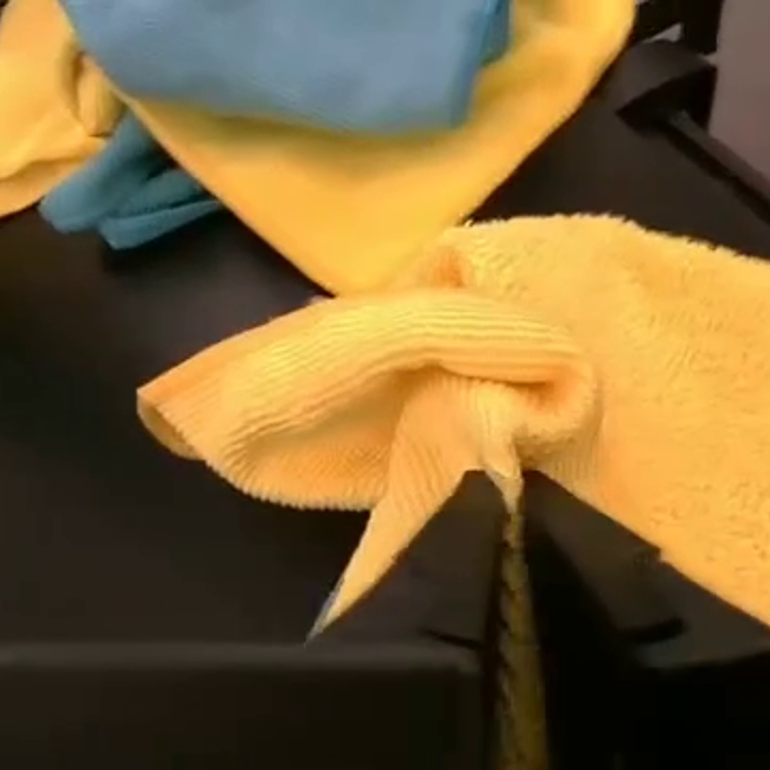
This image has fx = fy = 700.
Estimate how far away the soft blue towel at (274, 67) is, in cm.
22.3
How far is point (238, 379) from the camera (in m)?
0.14
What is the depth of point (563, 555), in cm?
7.8
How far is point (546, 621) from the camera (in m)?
0.09
